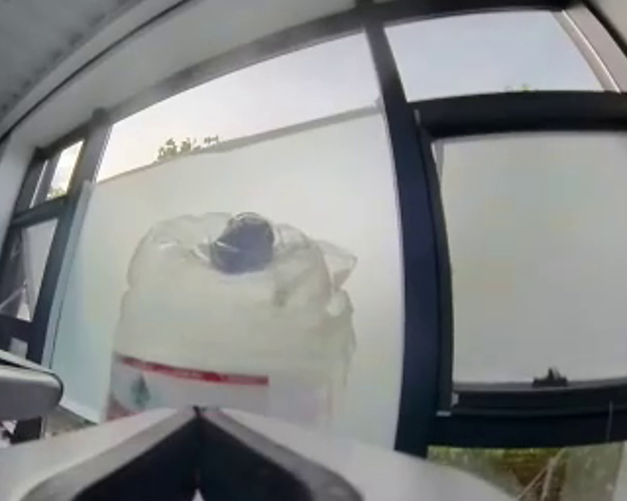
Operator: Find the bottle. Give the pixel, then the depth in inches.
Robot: (x=236, y=315), 9.3 inches
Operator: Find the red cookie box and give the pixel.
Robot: I can't see the red cookie box here.
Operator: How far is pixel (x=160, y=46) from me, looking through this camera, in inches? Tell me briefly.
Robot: 48.1 inches.
